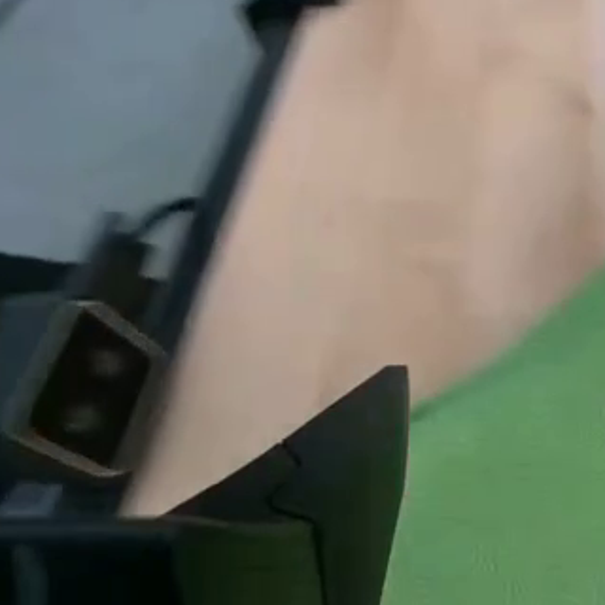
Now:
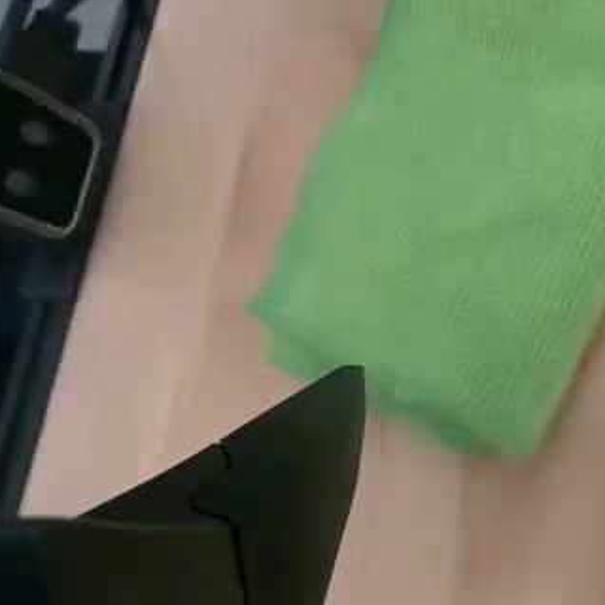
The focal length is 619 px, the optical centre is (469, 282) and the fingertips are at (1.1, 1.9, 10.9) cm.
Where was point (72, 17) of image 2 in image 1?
[142, 241]
